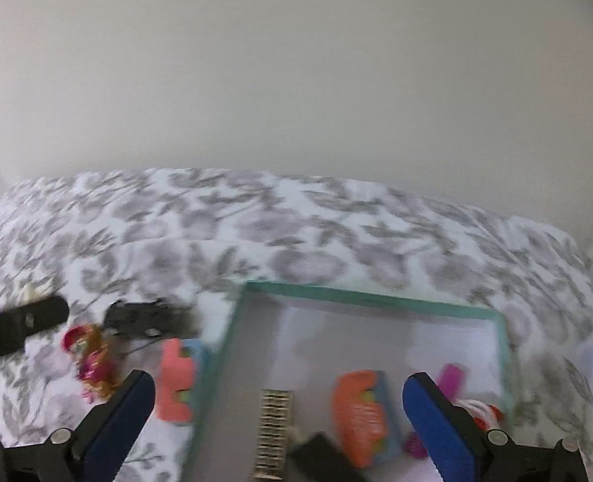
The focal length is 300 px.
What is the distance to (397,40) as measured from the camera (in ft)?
0.904

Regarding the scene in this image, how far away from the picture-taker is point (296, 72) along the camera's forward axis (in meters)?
0.330

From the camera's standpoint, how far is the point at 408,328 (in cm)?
23.8

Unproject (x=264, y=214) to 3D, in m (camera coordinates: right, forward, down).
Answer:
(-0.037, 0.350, -0.031)

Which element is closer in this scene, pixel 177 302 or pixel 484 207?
pixel 177 302

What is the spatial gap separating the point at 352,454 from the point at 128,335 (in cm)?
20.6

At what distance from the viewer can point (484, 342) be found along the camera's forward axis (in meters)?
0.222

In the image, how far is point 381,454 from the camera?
152 millimetres

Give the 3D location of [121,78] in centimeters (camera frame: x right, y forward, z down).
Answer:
(-26.9, 37.1, -27.4)

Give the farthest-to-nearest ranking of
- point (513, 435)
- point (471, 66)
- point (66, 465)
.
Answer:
point (471, 66) → point (513, 435) → point (66, 465)

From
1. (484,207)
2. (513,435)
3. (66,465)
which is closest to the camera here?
(66,465)

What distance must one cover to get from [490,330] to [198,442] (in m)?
0.260

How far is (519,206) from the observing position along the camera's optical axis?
34.3 centimetres

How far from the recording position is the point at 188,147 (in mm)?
429

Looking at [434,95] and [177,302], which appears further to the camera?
[434,95]

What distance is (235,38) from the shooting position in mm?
315

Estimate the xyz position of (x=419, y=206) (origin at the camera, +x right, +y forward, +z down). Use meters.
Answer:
(0.153, 0.353, -0.046)

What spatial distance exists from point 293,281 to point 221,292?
69mm

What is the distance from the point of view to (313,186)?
0.384 metres

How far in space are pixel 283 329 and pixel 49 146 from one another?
658mm

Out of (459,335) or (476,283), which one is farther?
(476,283)

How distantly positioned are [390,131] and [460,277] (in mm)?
193

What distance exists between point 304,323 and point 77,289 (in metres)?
0.271
